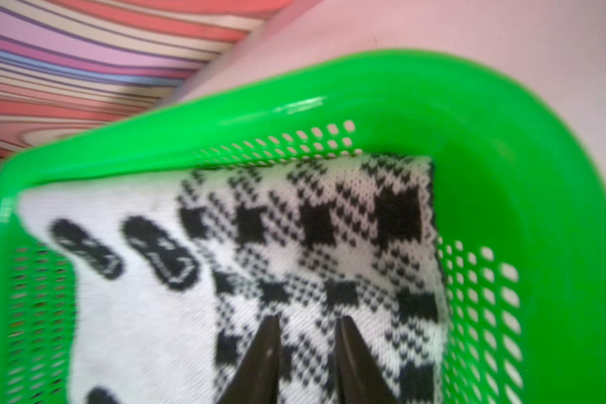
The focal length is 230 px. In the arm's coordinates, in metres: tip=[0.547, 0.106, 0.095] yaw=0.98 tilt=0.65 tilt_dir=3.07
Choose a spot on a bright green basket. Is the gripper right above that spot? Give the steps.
Bright green basket: pixel (532, 256)
Spot straight below the gripper: (330, 311)
Gap right in the image ≈ 0.071 m
Gap up in the image ≈ 0.033 m
Image right, in the arm's axes = (cos(yaw), sin(yaw)) = (cos(0.98), sin(0.98)) = (0.557, 0.830)
Image up, in the arm's axes = (-sin(yaw), cos(yaw)) = (-0.830, 0.557)
Move = gap right × image right + gap up × image up = 0.071 × (0.557, 0.830) + 0.033 × (-0.830, 0.557) = (0.012, 0.077) m
Goal = tip + move = (0.547, 0.106) + (0.012, 0.077) = (0.559, 0.183) m
Distance to move = √(0.012² + 0.077²) = 0.078 m
Lined up (within 0.02 m)? 0.078 ≥ 0.02, so no
